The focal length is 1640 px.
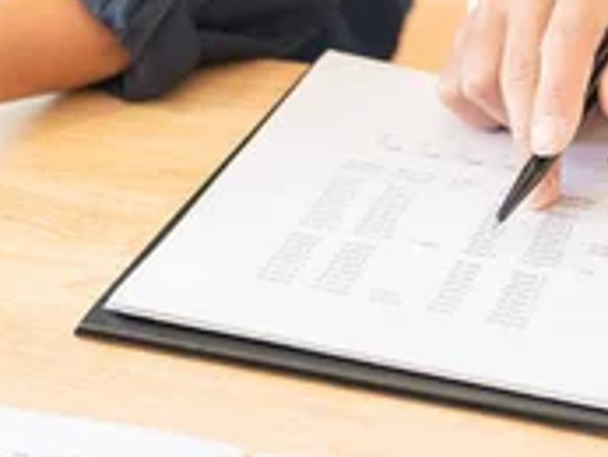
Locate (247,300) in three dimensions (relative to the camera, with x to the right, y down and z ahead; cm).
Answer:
(-2, 3, 64)

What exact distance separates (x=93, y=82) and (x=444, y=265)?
0.96 ft

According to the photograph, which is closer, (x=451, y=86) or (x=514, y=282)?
(x=514, y=282)

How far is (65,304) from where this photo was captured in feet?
2.18

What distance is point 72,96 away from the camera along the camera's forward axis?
2.88 ft

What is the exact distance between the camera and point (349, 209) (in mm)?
704

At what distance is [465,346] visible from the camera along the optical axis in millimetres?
602

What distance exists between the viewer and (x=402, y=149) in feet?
2.49

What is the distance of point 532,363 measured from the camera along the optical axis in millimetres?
588

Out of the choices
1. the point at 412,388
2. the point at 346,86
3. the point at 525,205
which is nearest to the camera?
the point at 412,388

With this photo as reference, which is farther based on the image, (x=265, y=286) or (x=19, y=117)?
(x=19, y=117)

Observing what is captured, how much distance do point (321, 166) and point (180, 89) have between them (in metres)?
0.16

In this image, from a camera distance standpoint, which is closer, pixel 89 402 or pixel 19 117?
pixel 89 402

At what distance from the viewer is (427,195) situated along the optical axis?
71cm

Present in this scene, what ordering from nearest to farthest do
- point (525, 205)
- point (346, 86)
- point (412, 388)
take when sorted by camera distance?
point (412, 388), point (525, 205), point (346, 86)

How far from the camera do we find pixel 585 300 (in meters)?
0.62

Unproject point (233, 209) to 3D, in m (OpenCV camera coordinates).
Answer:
(-0.03, -0.01, 0.72)

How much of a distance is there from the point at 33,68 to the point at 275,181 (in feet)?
0.59

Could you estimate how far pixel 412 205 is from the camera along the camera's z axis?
27.7 inches

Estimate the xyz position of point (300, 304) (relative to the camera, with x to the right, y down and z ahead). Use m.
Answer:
(0.00, 0.03, 0.64)

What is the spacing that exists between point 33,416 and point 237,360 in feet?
0.26

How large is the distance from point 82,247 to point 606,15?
0.27 meters

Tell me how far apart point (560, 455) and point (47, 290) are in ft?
0.76
